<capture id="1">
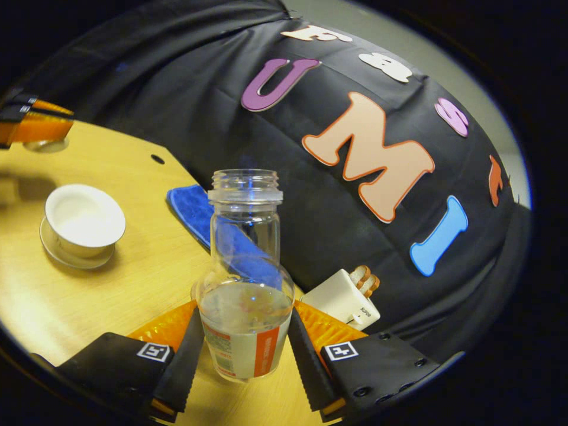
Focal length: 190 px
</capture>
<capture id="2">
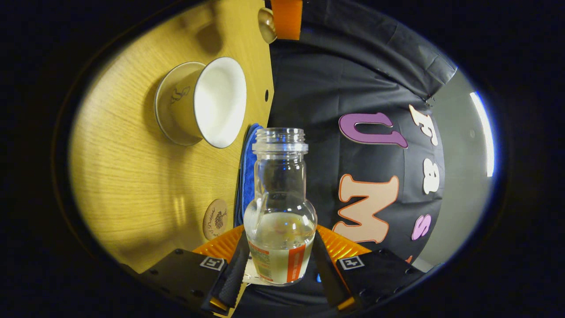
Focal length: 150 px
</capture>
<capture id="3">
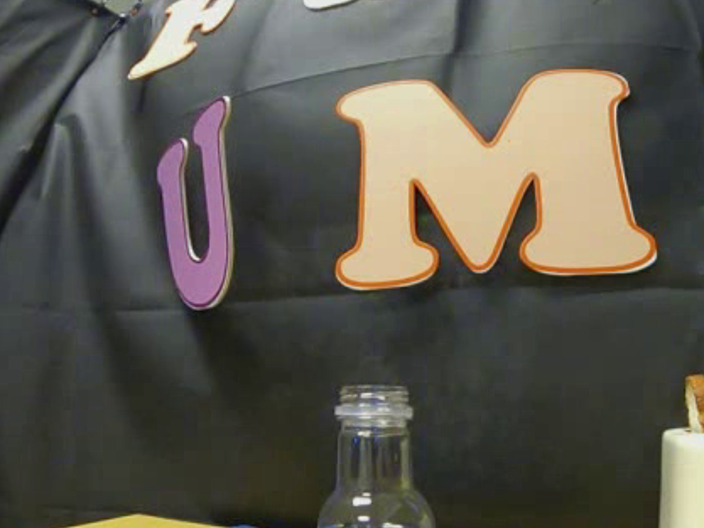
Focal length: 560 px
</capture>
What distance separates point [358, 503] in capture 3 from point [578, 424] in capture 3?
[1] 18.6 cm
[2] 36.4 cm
[2] 36.4 cm
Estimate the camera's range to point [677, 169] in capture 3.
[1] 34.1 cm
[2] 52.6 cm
[2] 52.6 cm
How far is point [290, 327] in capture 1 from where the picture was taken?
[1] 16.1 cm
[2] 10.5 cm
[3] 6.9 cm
[2] 10.5 cm
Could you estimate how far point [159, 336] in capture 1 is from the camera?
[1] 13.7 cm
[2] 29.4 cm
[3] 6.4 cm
[3] 6.4 cm
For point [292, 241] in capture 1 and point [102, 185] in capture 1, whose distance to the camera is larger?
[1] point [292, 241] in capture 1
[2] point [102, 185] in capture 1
[1] point [292, 241] in capture 1
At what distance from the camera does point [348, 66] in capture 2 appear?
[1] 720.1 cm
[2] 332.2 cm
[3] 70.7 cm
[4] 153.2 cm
[3] 70.7 cm
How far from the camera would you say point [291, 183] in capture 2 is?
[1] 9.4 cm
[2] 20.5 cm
[1] 9.4 cm
